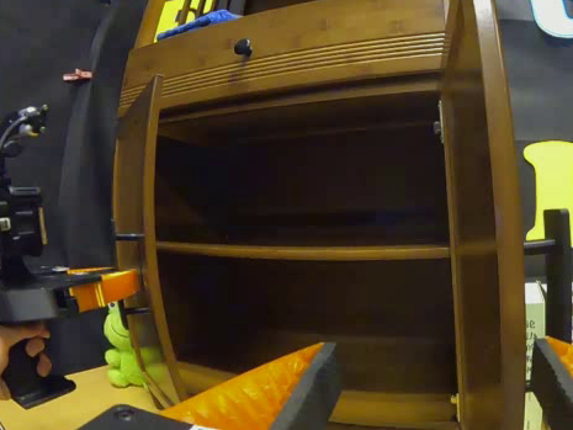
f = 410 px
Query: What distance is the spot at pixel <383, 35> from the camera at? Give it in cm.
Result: 43.8
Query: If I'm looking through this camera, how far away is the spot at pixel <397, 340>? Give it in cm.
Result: 80.2
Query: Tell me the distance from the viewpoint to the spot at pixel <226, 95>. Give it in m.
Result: 0.541
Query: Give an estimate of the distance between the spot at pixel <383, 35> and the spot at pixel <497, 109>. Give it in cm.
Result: 36.2
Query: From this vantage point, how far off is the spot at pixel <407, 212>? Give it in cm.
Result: 76.5
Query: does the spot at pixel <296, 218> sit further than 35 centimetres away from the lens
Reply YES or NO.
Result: YES.
